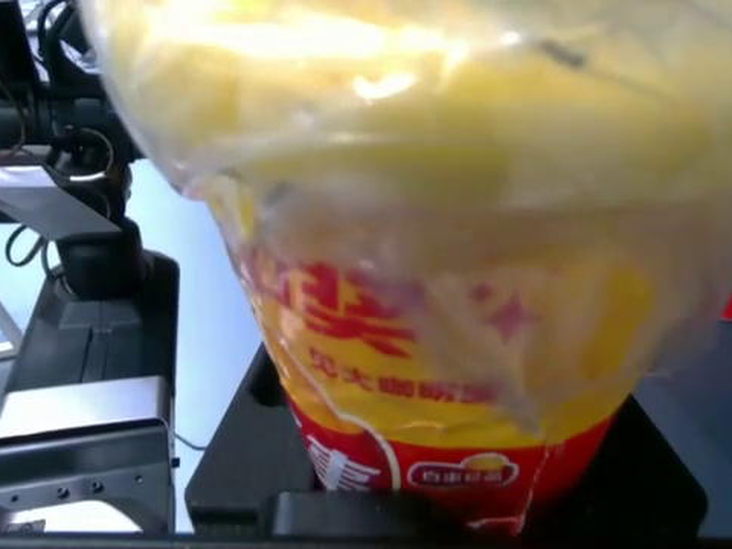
**Distance from camera to the spot at pixel <61, 188>: does it exceed 700 millimeters? True or false?**
false

**What distance is there between the spot at pixel <101, 430> and the spot at pixel <11, 500>?**
78 millimeters

**If I'm looking through this camera, how far away is the spot at pixel <5, 43>?**
375 millimeters

**Can you tell how far the spot at pixel <14, 186> is from the camera?**
405 millimeters

**What depth does the camera see the spot at pixel <77, 339> at?**
465 millimeters

**Please report the distance between the lens and the spot at pixel <11, 500>.**
382 millimeters

**From the camera, how far is the spot at pixel <101, 430>?**
403 millimeters

